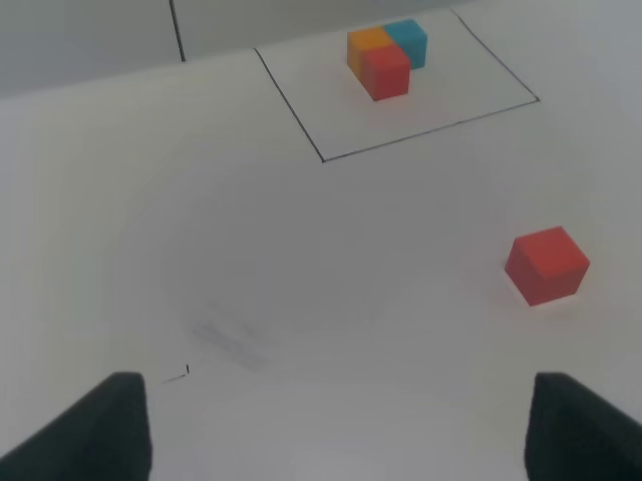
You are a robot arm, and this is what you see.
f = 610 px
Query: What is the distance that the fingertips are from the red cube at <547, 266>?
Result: approximately 14.2 in
